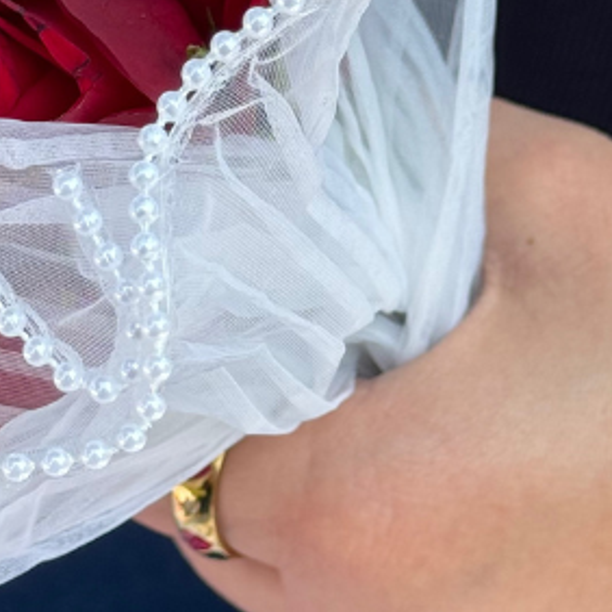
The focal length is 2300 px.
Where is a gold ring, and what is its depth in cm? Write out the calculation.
Location: (200, 513)
Opposite edges: (196, 476), (207, 558)
Apparent size = sqrt((207 - 196)^2 + (558 - 476)^2) = 83 px
Real size ≈ 1.3 cm
Distance = focal length * real size / apparent size = 2300 * 1.3 / 83 = 36.0 cm
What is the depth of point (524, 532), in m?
0.341
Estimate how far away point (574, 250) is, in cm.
35.0
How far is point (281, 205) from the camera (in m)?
0.295
